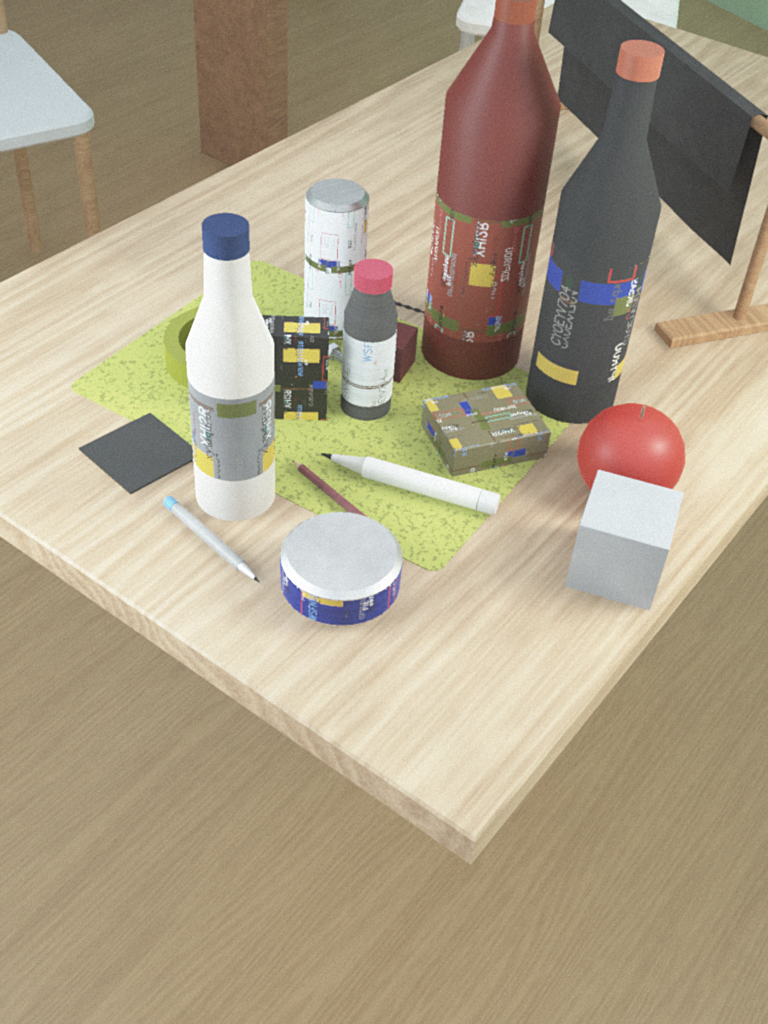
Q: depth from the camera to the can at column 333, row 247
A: 986 mm.
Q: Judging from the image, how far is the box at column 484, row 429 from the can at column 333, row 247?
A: 205 mm.
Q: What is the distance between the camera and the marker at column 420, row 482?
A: 903 mm.
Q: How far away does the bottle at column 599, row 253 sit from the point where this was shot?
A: 878 mm.
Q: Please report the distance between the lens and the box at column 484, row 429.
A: 932 mm.
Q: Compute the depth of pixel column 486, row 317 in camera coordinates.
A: 980 mm.
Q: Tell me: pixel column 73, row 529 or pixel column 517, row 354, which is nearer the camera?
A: Pixel column 73, row 529.
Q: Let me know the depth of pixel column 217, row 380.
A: 792 mm.
